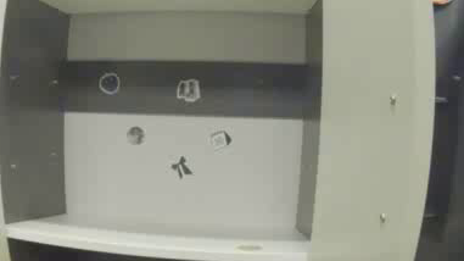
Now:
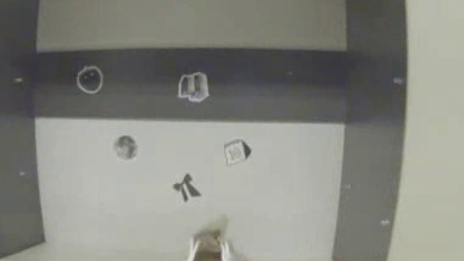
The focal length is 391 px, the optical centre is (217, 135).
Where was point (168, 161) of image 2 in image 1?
[168, 146]
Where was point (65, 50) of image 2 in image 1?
[90, 60]
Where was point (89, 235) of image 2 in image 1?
[106, 203]
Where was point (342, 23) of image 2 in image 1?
[302, 43]
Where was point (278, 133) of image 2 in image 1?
[252, 127]
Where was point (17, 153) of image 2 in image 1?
[51, 137]
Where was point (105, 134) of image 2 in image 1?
[120, 125]
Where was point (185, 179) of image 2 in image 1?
[181, 161]
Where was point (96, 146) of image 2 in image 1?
[113, 134]
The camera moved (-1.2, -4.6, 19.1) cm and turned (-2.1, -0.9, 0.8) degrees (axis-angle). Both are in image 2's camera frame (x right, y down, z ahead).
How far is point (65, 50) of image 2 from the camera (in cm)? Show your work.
Match in image 1: (90, 60)
Lens distortion: too large to triangulate
Estimated depth ≈ 56.9 cm
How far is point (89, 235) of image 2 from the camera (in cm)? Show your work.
Match in image 1: (106, 203)
Lens distortion: too large to triangulate
Estimated depth ≈ 60.6 cm
